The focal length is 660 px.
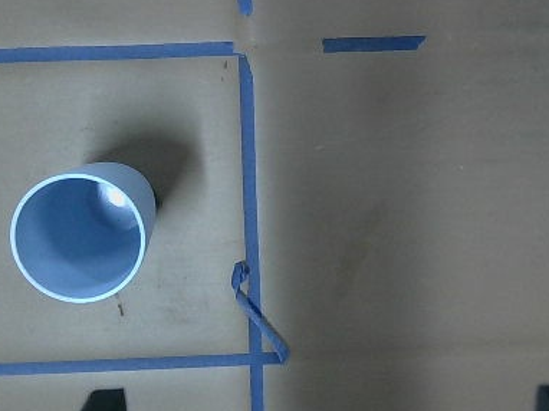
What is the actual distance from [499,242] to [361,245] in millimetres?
105

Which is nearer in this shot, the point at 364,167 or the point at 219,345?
the point at 364,167

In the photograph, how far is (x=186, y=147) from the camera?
0.488 m

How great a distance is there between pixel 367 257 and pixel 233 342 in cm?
12.3

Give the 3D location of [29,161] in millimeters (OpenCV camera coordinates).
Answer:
(-180, -32, 490)

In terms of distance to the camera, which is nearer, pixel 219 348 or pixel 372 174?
pixel 372 174

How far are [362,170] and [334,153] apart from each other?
2.5 centimetres

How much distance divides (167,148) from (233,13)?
0.359ft

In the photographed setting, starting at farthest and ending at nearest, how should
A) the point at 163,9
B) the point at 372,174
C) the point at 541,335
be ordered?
1. the point at 541,335
2. the point at 372,174
3. the point at 163,9

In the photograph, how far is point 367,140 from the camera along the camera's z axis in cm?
48.7

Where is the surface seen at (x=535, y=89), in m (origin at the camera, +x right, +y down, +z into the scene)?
(0.191, -0.084, 0.478)

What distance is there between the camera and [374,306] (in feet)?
1.702

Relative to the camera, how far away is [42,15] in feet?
1.521

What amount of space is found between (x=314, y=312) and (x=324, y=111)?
15.6 cm

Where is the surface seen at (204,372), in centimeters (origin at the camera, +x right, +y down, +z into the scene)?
(-5.4, 13.0, 53.1)

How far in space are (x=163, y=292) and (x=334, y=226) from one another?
0.459ft

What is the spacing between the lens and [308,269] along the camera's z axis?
20.12 inches

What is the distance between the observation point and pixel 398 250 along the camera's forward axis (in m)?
0.508

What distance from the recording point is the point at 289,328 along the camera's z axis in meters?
0.523

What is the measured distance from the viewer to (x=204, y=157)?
0.490 m

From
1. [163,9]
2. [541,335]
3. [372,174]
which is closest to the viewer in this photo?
[163,9]

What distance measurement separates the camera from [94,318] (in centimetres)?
52.0

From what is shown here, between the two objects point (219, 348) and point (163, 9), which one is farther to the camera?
point (219, 348)
